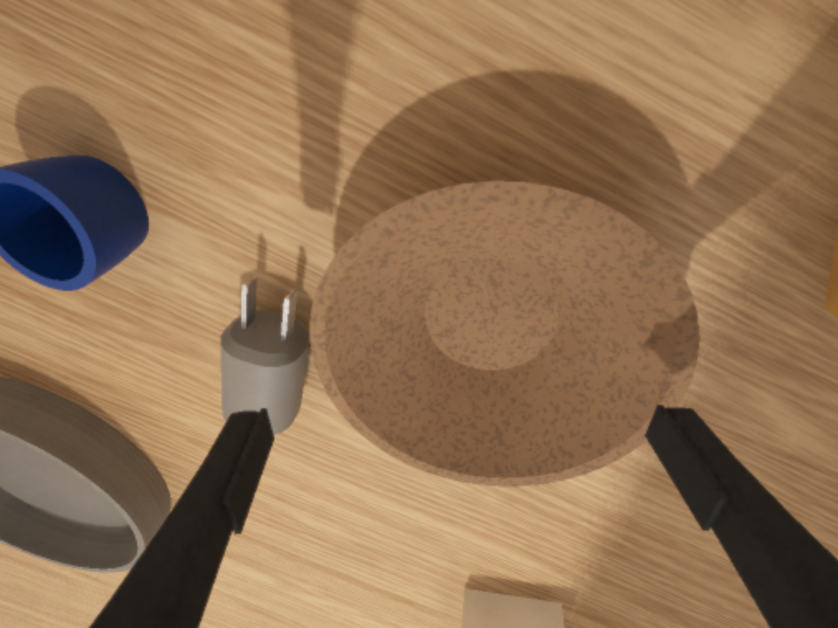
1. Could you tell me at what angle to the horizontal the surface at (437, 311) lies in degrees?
0°
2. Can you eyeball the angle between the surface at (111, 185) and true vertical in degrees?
7°
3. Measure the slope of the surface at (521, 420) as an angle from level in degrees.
45°
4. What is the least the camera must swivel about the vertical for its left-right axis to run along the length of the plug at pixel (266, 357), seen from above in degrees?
75°
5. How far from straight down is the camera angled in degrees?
34°
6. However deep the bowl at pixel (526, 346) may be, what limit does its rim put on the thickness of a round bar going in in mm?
87 millimetres
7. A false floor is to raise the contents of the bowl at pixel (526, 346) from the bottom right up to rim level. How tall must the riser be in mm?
24 millimetres
